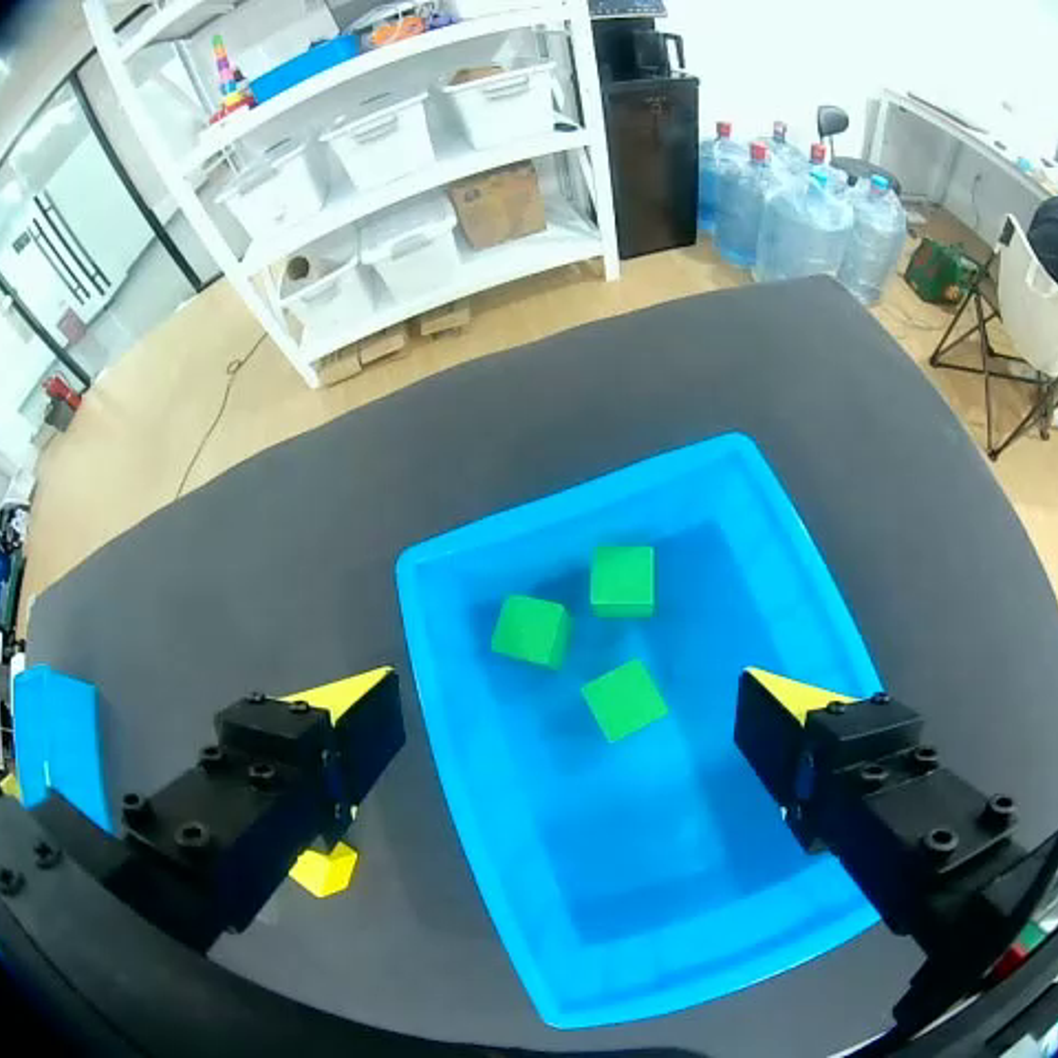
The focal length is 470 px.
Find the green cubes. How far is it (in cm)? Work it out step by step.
Position in the image: (624, 699)
Opposite edges: (593, 718), (656, 684)
Size in pixels = √((656 − 593)² + (718 − 684)²) = 72 px
Real size ≈ 3.1 cm
Depth = focal length × real size ÷ size in pixels = 470 × 3.1 ÷ 72 = 20.2 cm
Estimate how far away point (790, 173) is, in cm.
104.0
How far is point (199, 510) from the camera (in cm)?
32.0
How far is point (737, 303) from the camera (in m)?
0.342
